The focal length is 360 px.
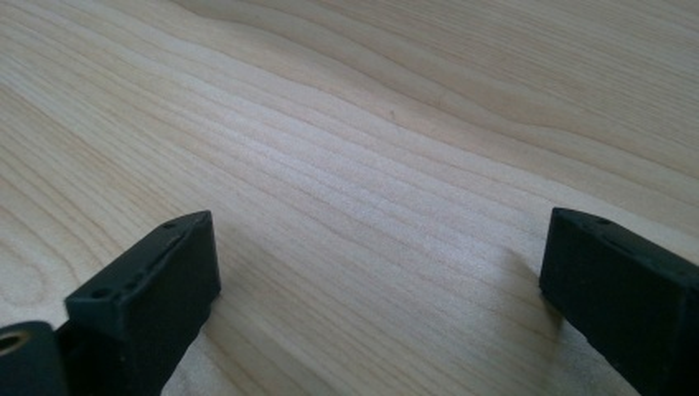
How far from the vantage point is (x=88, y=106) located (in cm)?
13.0

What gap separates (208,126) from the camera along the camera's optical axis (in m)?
0.126

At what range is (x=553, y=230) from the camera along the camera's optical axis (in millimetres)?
81

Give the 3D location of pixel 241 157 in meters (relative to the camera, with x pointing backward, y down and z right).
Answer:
(-0.119, -0.013, -0.036)

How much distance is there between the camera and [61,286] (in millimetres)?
99

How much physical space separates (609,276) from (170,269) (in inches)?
3.21

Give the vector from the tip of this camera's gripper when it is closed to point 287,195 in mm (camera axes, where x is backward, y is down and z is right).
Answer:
(0, -7, -28)

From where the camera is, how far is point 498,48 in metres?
0.143

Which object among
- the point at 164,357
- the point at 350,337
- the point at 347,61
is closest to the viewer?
the point at 164,357

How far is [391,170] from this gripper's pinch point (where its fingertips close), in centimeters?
1.7

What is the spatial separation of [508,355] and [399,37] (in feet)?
0.398

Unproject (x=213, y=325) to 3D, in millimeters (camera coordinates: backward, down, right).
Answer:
(-95, 34, -36)

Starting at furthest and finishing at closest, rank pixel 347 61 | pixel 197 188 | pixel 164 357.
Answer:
pixel 347 61, pixel 197 188, pixel 164 357

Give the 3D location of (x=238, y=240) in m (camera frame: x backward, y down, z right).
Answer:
(-0.106, 0.013, -0.033)

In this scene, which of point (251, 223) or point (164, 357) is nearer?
point (164, 357)

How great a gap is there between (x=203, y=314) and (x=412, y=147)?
8.0cm

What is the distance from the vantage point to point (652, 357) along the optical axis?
0.059 meters

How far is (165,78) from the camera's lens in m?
0.136

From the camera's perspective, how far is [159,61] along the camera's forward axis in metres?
0.140

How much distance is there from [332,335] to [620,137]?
118mm

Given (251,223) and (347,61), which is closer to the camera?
(251,223)

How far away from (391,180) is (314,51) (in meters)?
0.065

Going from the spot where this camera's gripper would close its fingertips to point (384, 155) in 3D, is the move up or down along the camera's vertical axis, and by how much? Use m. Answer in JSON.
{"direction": "up", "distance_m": 0.020}

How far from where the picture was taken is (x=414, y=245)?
4.14 inches

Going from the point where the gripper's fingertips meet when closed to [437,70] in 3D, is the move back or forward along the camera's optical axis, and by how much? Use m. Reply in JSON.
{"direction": "forward", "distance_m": 0.025}

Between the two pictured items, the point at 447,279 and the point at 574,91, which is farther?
the point at 574,91

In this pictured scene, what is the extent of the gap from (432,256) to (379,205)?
0.072ft
